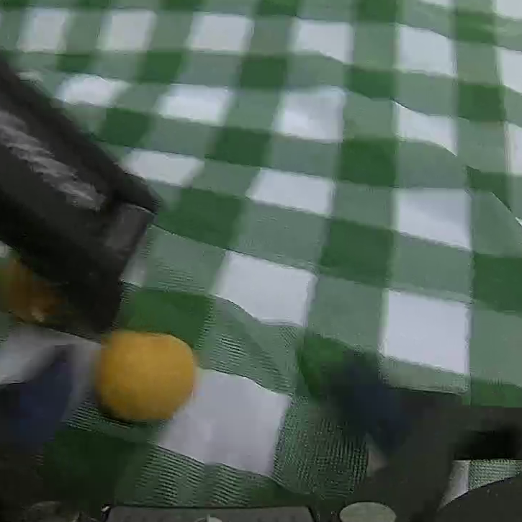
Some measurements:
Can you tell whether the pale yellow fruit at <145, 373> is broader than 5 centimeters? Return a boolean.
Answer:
False
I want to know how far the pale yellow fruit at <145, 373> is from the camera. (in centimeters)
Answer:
~13.9 centimeters
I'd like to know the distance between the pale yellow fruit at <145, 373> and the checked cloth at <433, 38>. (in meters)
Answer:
~0.244 meters
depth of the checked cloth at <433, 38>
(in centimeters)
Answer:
~27.2 centimeters
